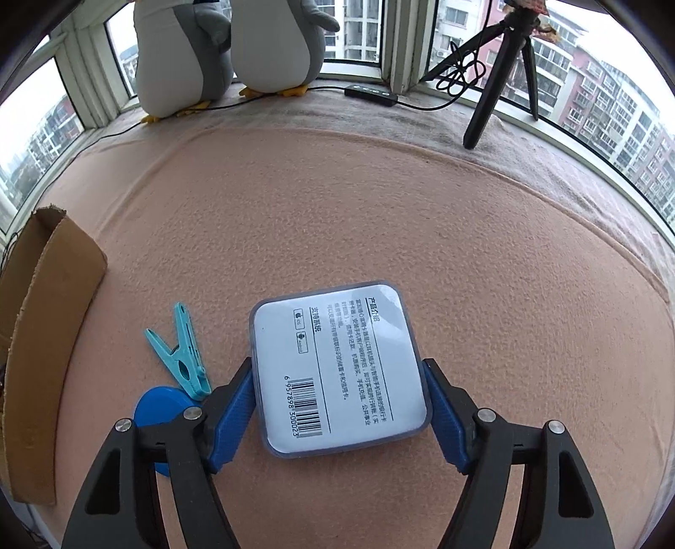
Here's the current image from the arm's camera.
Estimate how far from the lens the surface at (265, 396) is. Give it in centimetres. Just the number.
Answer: 9.1
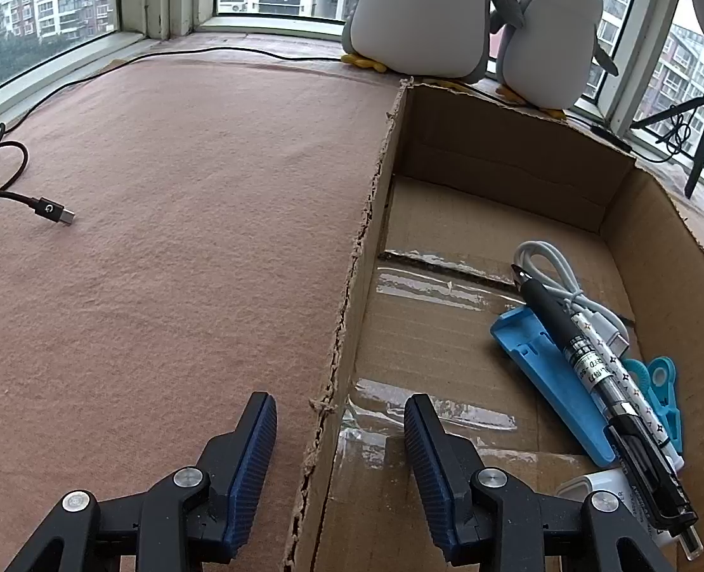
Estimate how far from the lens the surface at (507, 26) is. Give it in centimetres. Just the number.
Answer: 38.8
